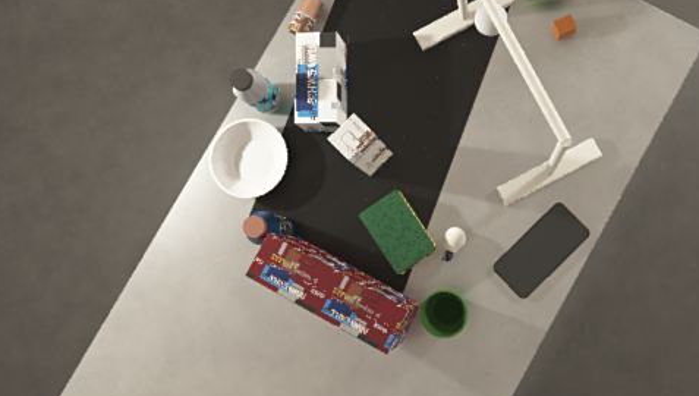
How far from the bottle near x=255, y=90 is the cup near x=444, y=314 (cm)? 42.2
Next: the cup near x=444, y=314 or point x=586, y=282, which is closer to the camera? cup near x=444, y=314
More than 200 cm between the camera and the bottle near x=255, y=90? no
